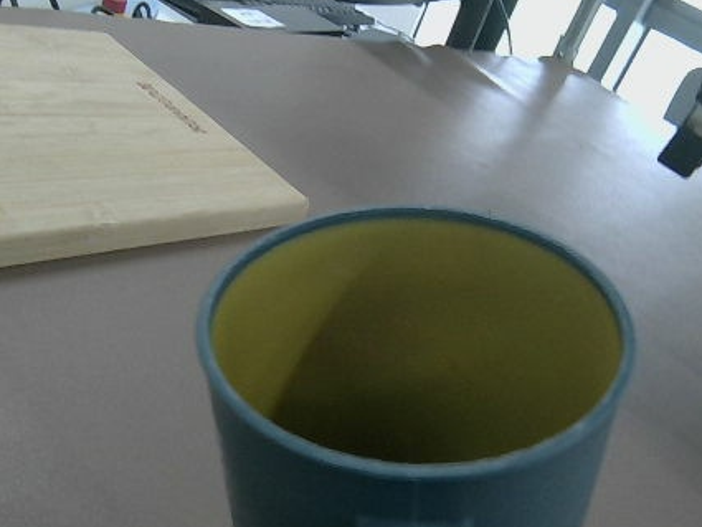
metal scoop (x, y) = not in the image
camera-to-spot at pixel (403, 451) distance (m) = 0.176
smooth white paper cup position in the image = no smooth white paper cup in this image
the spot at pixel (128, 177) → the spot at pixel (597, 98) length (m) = 1.008
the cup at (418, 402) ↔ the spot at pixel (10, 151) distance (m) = 0.302
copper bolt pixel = not visible
